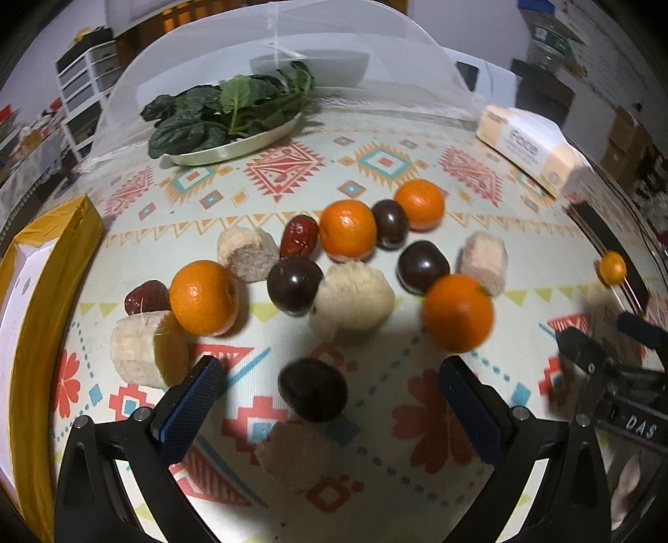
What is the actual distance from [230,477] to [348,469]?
53 millimetres

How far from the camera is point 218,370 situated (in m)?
0.104

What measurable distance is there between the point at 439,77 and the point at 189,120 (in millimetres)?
322

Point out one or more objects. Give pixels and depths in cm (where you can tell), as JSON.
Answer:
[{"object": "patterned tablecloth", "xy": [418, 172], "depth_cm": 20.4}, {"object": "dark plum", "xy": [312, 389], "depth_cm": 8.5}, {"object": "mesh food cover", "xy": [292, 45]}, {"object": "banana-like chunk", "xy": [143, 348], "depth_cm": 8.2}, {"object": "pale cut chunk", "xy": [292, 456], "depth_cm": 7.7}, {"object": "yellow box", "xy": [51, 260]}]

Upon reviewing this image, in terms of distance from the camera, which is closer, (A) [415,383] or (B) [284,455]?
(B) [284,455]

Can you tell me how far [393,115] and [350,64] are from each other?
9.5cm

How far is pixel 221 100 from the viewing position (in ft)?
0.632

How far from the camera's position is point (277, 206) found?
17.6 centimetres

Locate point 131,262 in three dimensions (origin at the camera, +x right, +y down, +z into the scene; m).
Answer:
(-0.151, -0.015, 0.149)

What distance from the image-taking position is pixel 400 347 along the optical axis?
0.391 ft

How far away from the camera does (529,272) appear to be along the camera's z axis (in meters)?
0.144

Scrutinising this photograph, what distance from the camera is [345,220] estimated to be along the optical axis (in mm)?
124

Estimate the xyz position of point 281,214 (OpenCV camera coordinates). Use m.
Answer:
(-0.035, -0.047, 0.170)

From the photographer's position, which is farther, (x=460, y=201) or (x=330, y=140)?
(x=330, y=140)

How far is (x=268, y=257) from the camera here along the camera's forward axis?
0.126 metres

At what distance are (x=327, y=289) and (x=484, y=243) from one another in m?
0.090

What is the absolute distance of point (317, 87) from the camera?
0.261m
